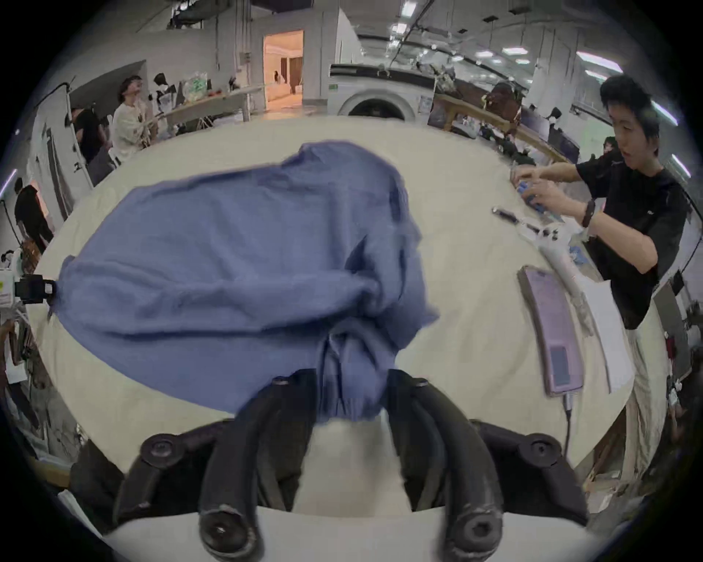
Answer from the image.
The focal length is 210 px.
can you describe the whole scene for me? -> a dark two-fingered gripper is at a rumpled piece of blue fabric spread over a cream table. a person in a black top stands at the right side handling something small, with a few items on the table near them. behind that is a big workshop-like room with ceiling lights, a front-loading washing machine and other people.
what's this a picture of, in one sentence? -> it's a wide fisheye view of a robot-style gripper working with crumpled blue fabric on a table in a busy indoor space.
What is the depth value of pixel [273, 268]? -> roughly 16.3 centimetres
Need depth of the gathered cloth near [228, 272] from the camera. -> roughly 17.0 centimetres
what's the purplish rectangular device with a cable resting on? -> it's on the cream-coloured table.
